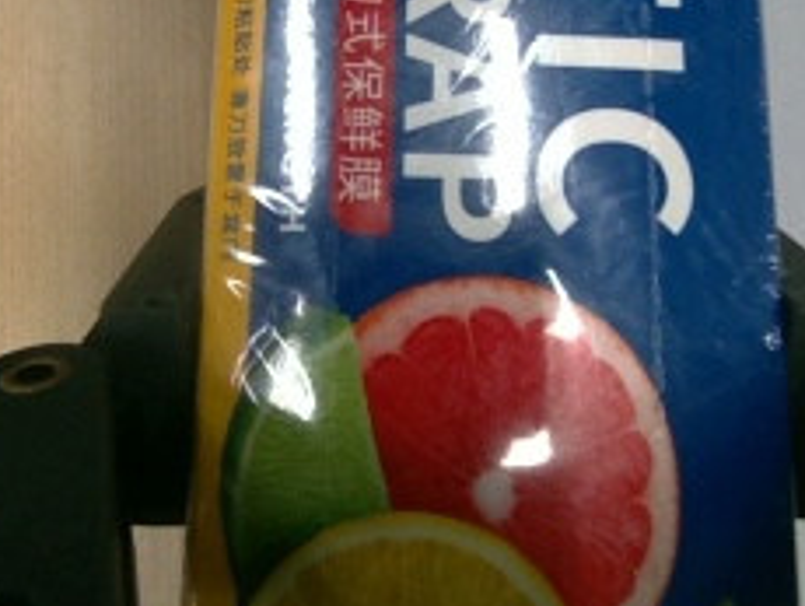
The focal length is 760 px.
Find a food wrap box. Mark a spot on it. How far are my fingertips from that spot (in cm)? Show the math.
Where the fingertips would meet: pixel (467, 268), depth ≈ 11.2 cm
Food wrap box: pixel (495, 446), depth ≈ 6.7 cm
Ahead = object depth - fingertip depth = 6.7 - 11.2 = -4.5 cm
Right of the fingertips ≈ -0.1 cm
Down from the fingertips ≈ 1.2 cm
Straight-line distance = √(ahead² + right² + down²) = √((-4.5)² + (-0.1)² + 1.2²) = 4.7 cm
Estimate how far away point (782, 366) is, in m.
0.069
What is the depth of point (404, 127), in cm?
7.3
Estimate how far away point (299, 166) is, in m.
0.072
